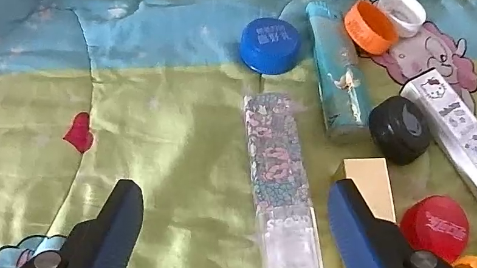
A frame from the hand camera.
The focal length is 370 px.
If a finger tracing straight across the picture must touch the blue cap near (x=270, y=41) before the orange cap near (x=370, y=28), does it start from the left or right?
Left.
Imagine looking back at the camera from the far side of the scene. Would the blue cap near (x=270, y=41) be on your right or left compared to the orange cap near (x=370, y=28)?
Right.
